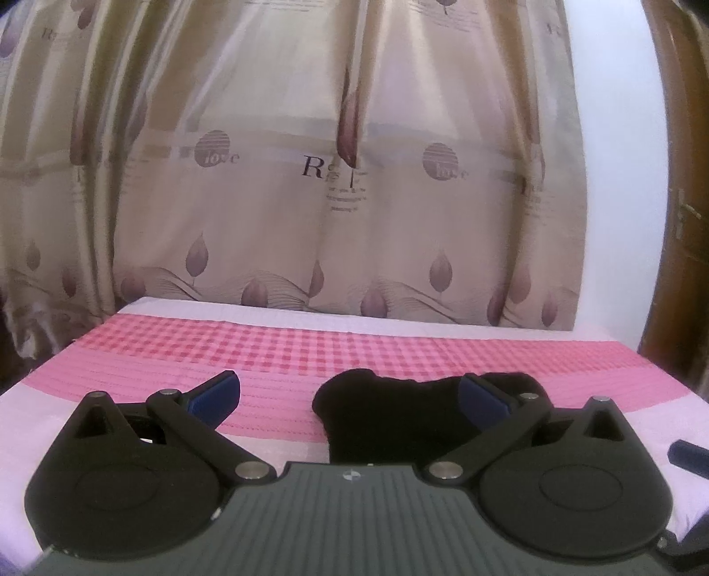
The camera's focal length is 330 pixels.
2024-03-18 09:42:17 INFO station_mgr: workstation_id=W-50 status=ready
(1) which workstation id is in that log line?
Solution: The workstation id is W-50.
(2) I need to know which is nearer the camera, point <551, 231> or point <205, 334>.
Solution: point <205, 334>
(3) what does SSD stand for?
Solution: solid-state drive
(4) which is deeper the pink-checked cloth located at <274, 355> or point <345, 309>
Solution: point <345, 309>
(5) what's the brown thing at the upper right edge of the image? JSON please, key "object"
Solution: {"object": "door"}
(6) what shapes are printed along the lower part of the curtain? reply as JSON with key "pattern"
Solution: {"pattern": "dark leaf or bud shapes on thin stems"}
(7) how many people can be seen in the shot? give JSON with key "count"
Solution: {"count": 0}
(8) What distance is point <470, 383> from the camera at? I need it in centimeters. Digits only.
Solution: 12.0
